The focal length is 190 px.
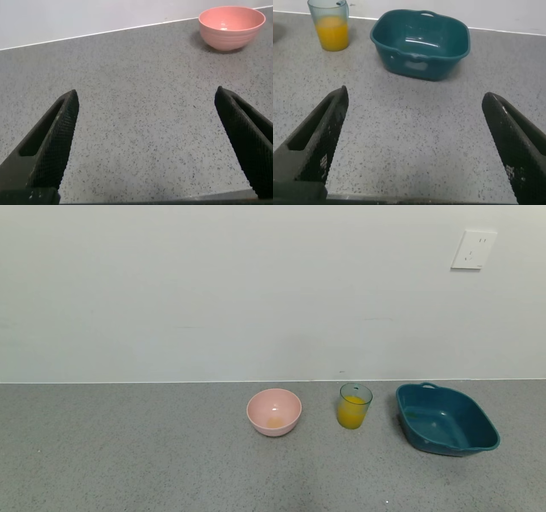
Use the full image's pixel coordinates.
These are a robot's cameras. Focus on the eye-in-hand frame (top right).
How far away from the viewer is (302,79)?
0.436 meters

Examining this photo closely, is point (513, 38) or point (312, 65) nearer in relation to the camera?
point (312, 65)

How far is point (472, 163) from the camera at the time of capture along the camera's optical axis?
1.137 feet

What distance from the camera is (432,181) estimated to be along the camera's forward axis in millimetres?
316

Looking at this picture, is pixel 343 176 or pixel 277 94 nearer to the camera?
pixel 343 176

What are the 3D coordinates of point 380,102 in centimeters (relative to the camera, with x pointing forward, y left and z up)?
(41.6, 6.5, -0.1)

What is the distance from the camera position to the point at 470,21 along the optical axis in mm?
674

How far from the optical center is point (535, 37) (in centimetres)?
71.9

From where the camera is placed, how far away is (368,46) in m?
0.556

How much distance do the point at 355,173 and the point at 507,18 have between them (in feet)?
2.299

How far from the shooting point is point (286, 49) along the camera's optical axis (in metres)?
0.500

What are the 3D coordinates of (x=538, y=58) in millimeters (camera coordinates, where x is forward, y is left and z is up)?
(624, -423, 144)

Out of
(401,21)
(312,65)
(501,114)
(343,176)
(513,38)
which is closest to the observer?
(501,114)

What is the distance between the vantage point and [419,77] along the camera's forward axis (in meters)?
0.485

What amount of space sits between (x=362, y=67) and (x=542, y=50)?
0.616 meters

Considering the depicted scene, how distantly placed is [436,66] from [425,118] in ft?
0.398

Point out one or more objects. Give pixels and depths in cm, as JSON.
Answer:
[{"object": "cup", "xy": [330, 25], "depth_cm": 46.0}]

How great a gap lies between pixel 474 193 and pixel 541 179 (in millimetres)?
271
